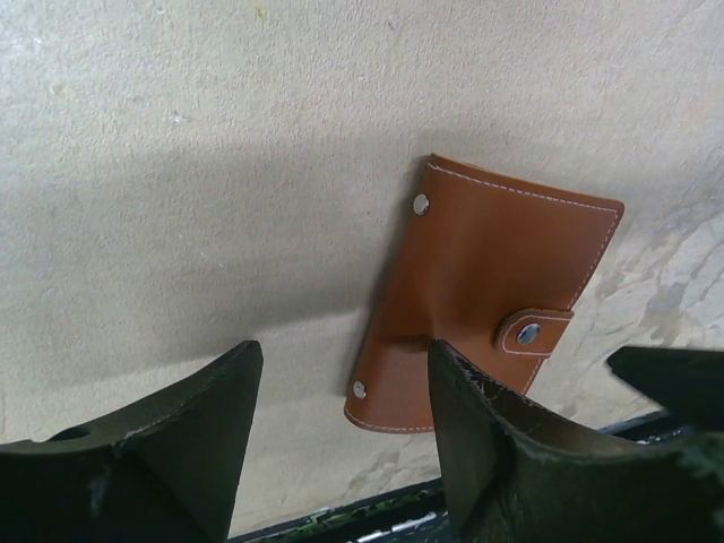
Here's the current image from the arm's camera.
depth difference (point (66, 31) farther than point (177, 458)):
2.1 cm.
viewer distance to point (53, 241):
11.9 cm.
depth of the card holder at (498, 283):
15.1 cm.
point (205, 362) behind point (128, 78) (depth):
4.5 cm.
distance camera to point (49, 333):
13.0 cm.
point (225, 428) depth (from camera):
10.6 cm.
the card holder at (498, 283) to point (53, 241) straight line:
13.5 cm.
